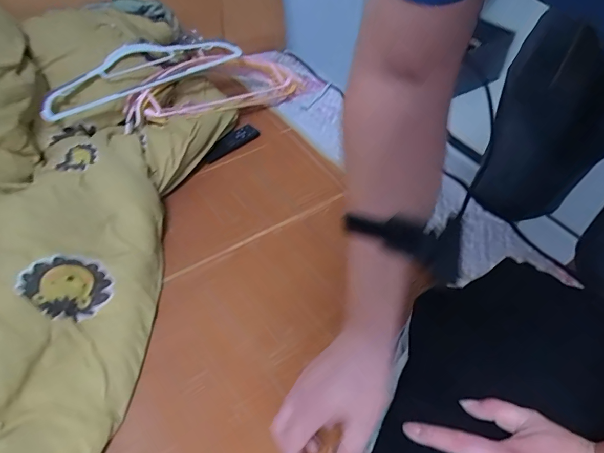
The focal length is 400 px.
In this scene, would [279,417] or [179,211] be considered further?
[179,211]

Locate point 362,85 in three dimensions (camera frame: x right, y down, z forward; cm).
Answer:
(5.4, -12.7, 35.5)

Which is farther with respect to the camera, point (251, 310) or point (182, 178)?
point (182, 178)

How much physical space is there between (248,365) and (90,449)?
0.21 m

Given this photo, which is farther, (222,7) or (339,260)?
(222,7)

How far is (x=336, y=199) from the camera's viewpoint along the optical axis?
30.35 inches

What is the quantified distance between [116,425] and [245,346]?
186 mm

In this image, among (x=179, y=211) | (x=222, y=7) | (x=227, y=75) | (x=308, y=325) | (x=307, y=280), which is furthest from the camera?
(x=222, y=7)

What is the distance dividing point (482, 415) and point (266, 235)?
0.43 metres

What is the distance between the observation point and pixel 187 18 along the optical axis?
1034 mm

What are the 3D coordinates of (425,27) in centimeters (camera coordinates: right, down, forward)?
(10.2, -16.4, 32.7)

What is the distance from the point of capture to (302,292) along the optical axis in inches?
25.03

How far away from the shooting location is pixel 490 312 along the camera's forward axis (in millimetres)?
497

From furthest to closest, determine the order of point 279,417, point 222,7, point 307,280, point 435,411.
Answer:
point 222,7
point 307,280
point 435,411
point 279,417

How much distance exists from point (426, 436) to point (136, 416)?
350 millimetres

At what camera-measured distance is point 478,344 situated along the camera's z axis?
1.577ft

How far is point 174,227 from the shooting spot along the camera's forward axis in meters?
0.70

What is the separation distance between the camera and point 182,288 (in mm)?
635

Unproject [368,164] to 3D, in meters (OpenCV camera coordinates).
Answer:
(0.063, -0.059, 0.374)

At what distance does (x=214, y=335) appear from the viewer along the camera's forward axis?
0.59 m

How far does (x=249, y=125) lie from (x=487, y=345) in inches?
26.65

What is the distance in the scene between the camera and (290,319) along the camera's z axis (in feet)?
1.98

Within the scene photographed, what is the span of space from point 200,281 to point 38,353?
0.24m
